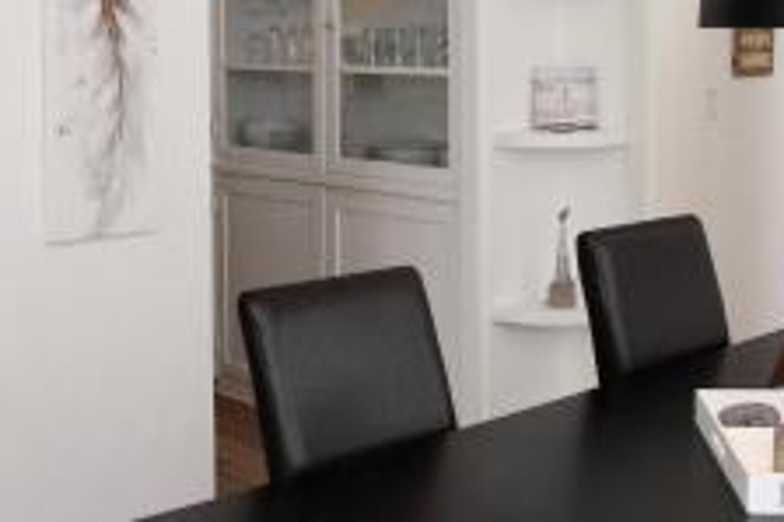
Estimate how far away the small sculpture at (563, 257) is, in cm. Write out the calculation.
Edge pixels: (562, 206), (562, 310)
Actual span ≈ 31.9 cm
Span in the image = 310 − 206 = 104 px
Focal length ≈ 1400 px
Depth = focal length × actual span ÷ span in the image = 1400 × 31.9 ÷ 104 = 429.4 cm
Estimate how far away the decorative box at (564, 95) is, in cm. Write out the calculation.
Edge pixels: (528, 99), (599, 99)
Actual span ≈ 22.3 cm
Span in the image = 599 − 528 = 71 px
Depth = focal length × actual span ÷ span in the image = 1400 × 22.3 ÷ 71 = 439.7 cm
